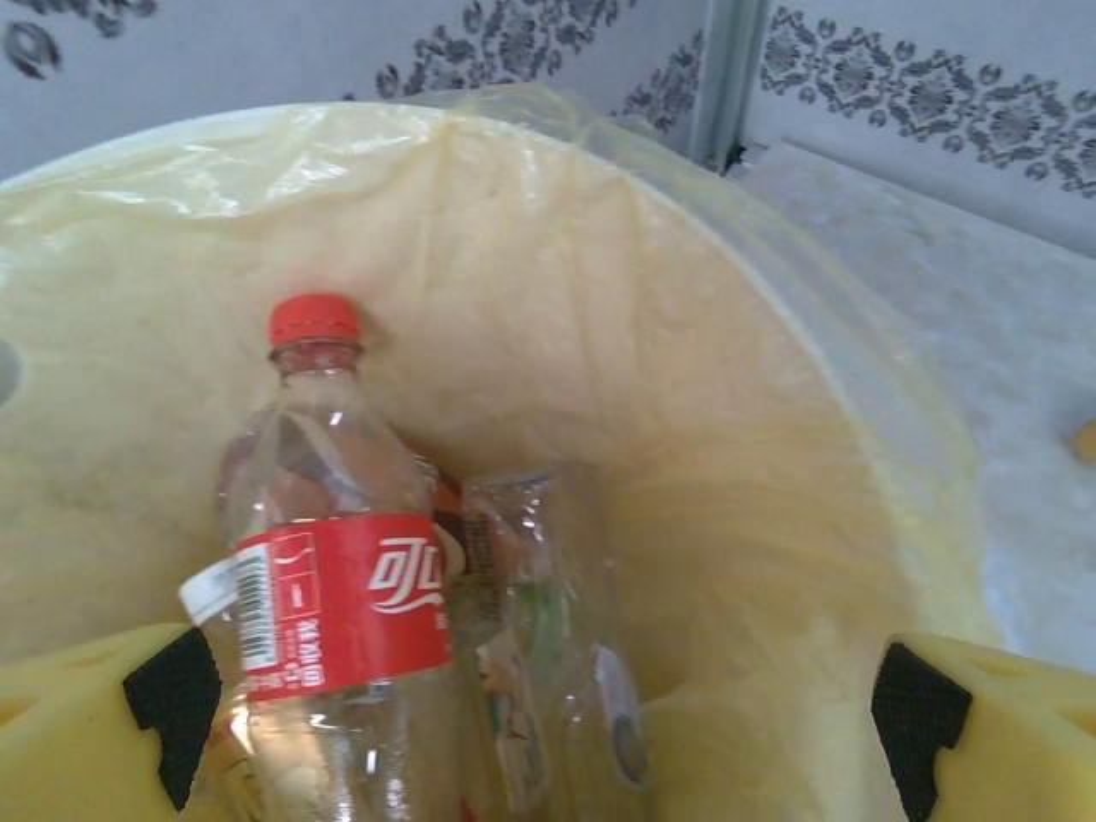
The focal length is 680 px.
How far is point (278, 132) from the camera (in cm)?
18.4
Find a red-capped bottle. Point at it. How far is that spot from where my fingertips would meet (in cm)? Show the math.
Where the fingertips would meet: at (542, 662), depth ~ 9.4 cm
Red-capped bottle: at (326, 495), depth ~ 20.3 cm
Ahead = object depth - fingertip depth = 20.3 - 9.4 = 10.9 cm
Right of the fingertips ~ -6.4 cm
Down from the fingertips ~ -1.0 cm
Distance = sqrt(ahead**2 + right**2 + down**2) = sqrt(10.9**2 + (-6.4)**2 + (-1.0)**2) = 12.7 cm
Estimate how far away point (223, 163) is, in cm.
18.9
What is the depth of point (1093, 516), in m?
0.402
